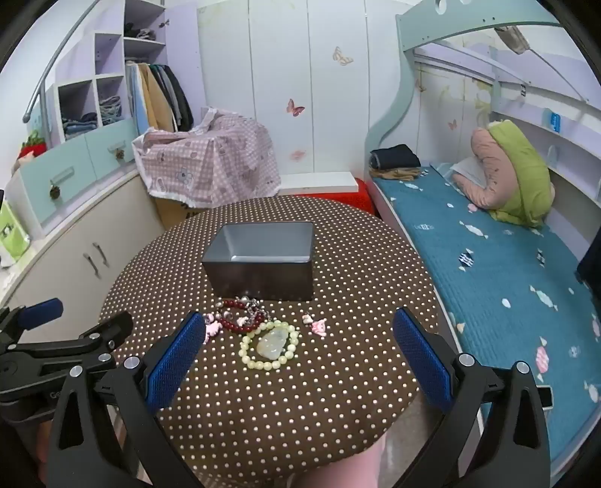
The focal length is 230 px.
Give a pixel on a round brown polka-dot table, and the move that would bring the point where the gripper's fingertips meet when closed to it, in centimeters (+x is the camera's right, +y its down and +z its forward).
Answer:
(356, 270), offset (9.0, -0.5, 21.6)

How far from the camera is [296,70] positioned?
1232 mm

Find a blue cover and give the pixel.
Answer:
(506, 270)

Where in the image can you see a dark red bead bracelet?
(240,325)

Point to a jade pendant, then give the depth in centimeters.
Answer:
(270, 344), 24.8 centimeters

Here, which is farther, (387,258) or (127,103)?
(127,103)

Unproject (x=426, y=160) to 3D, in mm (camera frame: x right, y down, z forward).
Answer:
(1021, -708, 1531)

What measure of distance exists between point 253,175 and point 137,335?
112.3cm

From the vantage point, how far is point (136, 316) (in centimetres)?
29.3

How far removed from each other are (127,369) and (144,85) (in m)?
1.465

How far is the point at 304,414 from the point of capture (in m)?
0.185

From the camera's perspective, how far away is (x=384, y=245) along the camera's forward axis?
15.32 inches

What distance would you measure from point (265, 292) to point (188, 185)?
0.867 meters

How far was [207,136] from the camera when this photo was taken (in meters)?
0.940

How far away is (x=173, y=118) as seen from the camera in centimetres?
113.2

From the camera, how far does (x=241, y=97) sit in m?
1.348

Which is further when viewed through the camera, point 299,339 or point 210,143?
point 210,143

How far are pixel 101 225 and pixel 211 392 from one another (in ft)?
2.980

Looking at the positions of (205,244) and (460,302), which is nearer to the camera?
(205,244)

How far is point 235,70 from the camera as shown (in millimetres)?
1220

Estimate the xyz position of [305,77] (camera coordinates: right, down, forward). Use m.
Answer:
(0.060, -1.168, 1.262)
